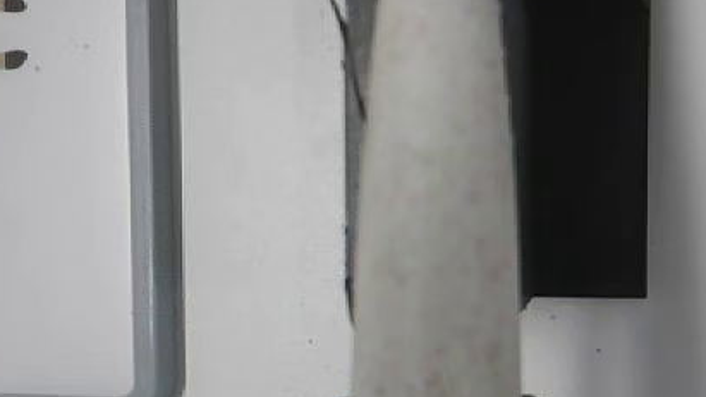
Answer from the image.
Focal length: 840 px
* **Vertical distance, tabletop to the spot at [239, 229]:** 0 cm
